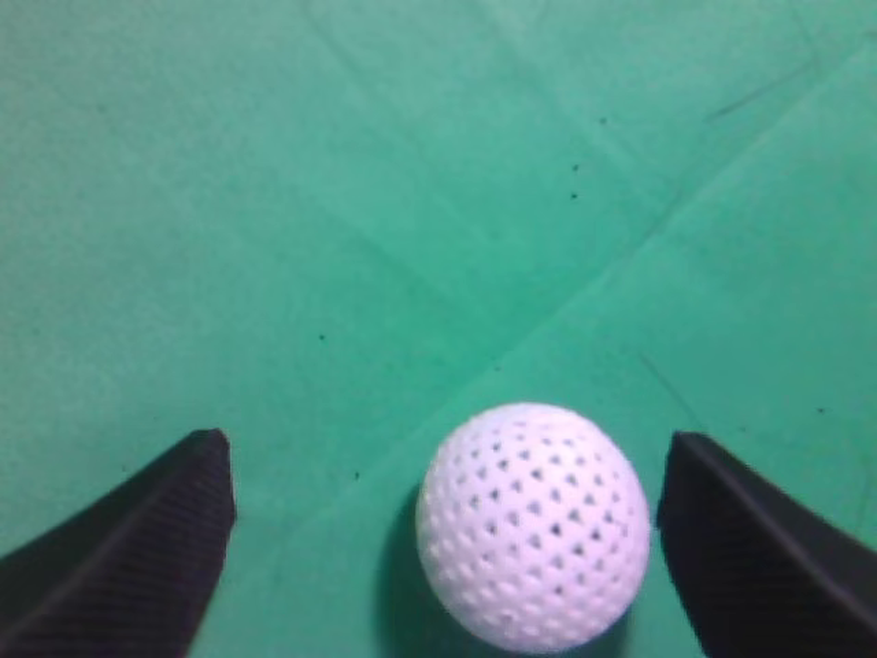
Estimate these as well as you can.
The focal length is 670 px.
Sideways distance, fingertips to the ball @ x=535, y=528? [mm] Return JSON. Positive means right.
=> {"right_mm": 12}
